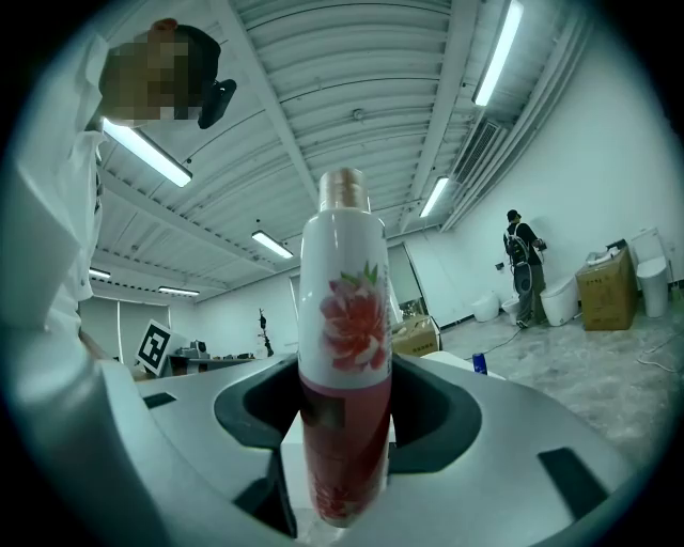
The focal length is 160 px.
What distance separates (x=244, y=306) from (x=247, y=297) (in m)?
0.283

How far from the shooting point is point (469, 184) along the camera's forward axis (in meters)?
2.435

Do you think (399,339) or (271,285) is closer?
(399,339)

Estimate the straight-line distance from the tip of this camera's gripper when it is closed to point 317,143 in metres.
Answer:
2.153

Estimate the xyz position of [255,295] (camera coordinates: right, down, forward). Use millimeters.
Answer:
(-2683, 623, 4414)

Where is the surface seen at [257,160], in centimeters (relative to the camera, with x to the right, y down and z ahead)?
(-101.7, -130.5, 147.7)

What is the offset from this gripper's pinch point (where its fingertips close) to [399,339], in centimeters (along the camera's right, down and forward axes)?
(89.8, 103.1, 240.9)

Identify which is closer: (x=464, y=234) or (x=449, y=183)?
(x=449, y=183)

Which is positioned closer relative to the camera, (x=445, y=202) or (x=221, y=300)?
(x=445, y=202)

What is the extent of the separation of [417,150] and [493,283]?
3.369m

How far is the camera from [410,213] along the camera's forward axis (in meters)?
2.898

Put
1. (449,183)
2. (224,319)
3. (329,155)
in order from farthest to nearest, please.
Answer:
(224,319), (449,183), (329,155)

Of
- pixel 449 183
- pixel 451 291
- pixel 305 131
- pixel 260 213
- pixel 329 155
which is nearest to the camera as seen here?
pixel 305 131

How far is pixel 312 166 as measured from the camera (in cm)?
183.2

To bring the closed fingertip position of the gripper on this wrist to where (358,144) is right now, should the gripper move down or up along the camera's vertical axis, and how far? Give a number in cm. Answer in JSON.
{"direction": "up", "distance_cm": 166.0}

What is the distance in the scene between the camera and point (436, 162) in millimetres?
2131

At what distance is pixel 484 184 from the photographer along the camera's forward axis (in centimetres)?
217.8

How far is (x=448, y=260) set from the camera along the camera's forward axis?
398.5cm

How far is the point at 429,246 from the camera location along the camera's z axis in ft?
13.699

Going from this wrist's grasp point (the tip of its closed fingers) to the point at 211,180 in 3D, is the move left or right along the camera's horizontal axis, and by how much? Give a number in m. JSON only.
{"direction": "left", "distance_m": 1.606}

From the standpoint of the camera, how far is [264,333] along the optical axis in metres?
3.451

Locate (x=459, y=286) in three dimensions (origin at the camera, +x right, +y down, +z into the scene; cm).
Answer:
(302.9, 32.9, 379.1)

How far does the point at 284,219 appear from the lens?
2668mm

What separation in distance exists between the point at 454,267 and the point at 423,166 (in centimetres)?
295.9

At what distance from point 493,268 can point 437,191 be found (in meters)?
2.284

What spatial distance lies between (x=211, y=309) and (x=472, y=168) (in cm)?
764.1

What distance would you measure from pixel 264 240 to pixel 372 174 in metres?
2.028
